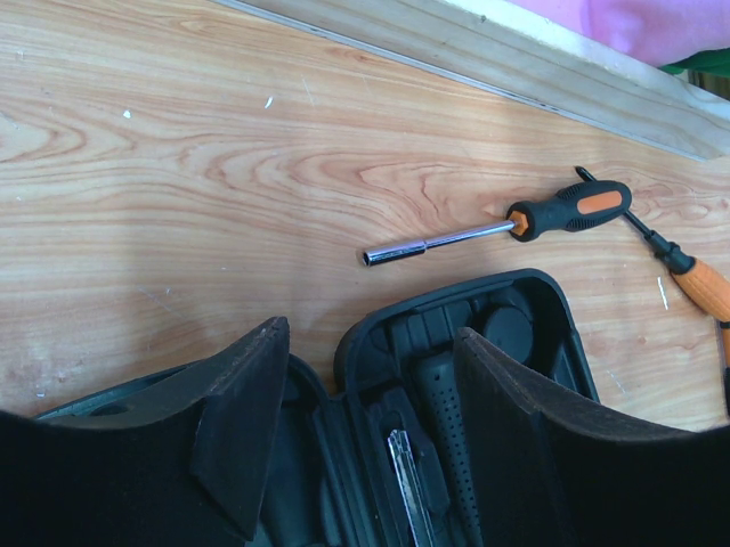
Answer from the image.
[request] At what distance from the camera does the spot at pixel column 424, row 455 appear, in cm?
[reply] 20.6
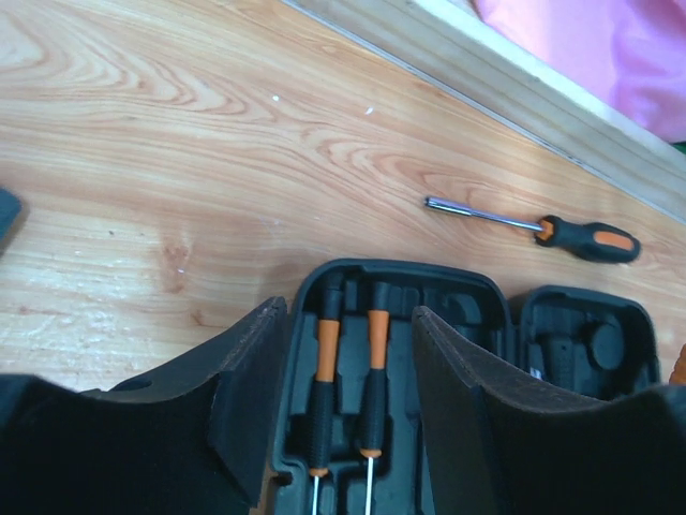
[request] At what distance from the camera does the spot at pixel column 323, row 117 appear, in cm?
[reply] 26.7
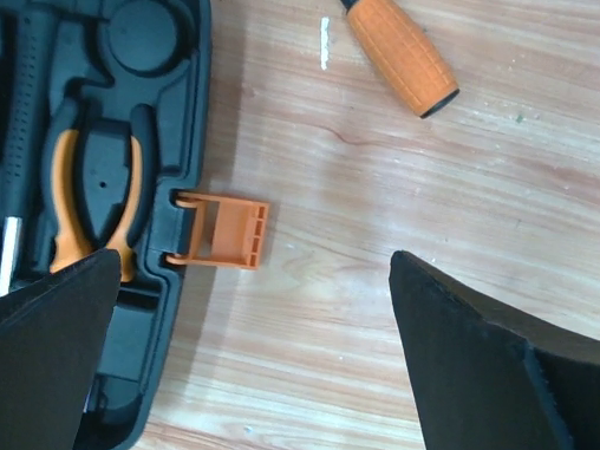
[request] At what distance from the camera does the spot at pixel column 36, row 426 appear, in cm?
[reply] 9.7
